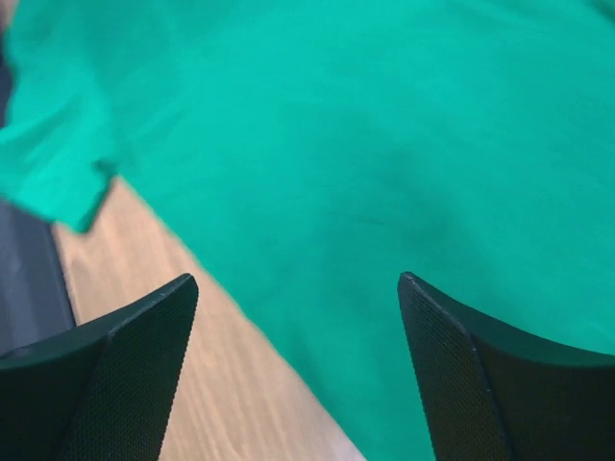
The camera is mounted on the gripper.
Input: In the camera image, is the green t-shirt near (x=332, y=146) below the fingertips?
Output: no
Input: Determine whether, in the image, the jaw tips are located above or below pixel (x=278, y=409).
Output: above
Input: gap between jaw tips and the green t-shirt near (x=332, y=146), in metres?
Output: ~0.126 m
